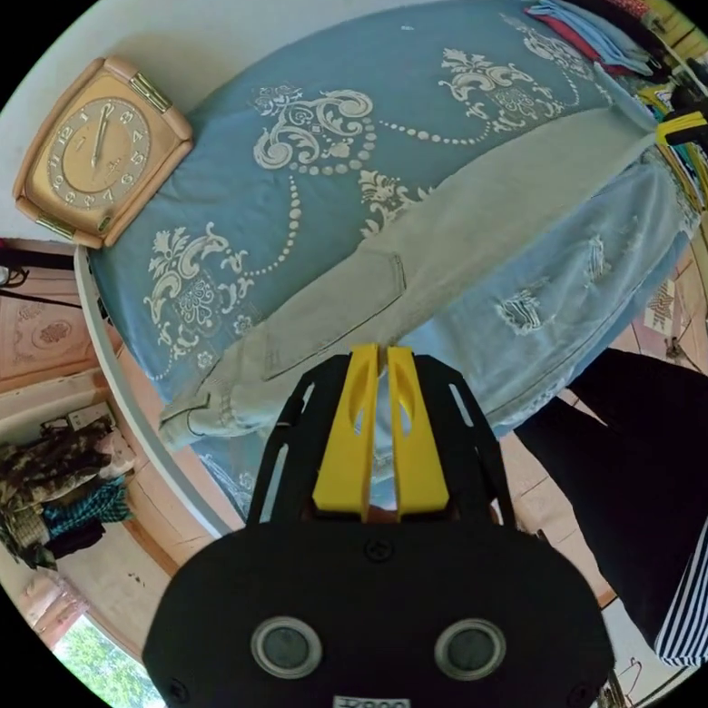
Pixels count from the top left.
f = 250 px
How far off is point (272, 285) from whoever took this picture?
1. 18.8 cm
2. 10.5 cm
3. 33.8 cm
3
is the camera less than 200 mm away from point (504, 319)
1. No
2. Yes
1
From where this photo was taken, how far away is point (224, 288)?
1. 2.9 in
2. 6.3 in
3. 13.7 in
3
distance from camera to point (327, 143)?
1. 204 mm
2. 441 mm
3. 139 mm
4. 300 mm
4
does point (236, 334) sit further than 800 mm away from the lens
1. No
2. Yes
1
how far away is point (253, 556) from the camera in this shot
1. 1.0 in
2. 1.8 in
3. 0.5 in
2
